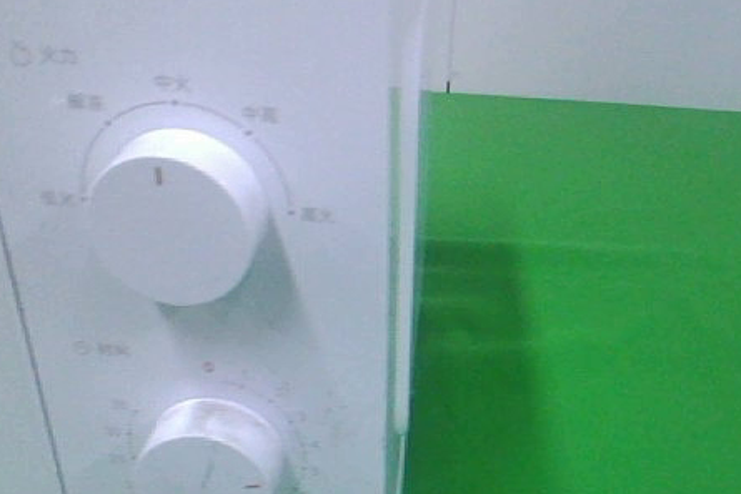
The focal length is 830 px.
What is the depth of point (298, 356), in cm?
22.0
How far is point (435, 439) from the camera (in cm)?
41.3
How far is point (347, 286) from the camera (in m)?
0.210
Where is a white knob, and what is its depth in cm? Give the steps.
Location: (177, 205)
Endpoints: (140, 293), (210, 137)
Size in the image = √((210 − 140)² + (293 − 137)²) = 171 px
Physical size ≈ 3.9 cm
Distance from the camera = focal length × physical size ÷ size in the image = 830 × 3.9 ÷ 171 = 18.9 cm
